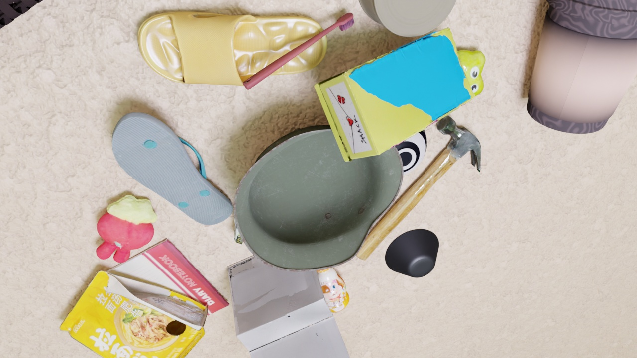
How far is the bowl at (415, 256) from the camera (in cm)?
96.7
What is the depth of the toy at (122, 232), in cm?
77.1
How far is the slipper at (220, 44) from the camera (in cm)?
63.8
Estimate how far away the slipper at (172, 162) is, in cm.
73.7
